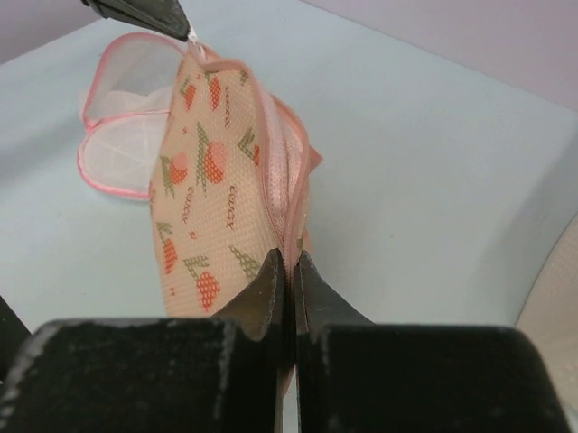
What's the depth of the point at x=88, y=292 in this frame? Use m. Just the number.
0.369
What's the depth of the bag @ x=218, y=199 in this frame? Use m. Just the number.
0.182
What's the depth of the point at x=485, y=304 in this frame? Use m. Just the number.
0.359
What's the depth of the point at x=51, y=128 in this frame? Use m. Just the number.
0.507
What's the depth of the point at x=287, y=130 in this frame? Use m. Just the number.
0.161
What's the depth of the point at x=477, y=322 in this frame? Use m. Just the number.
0.349
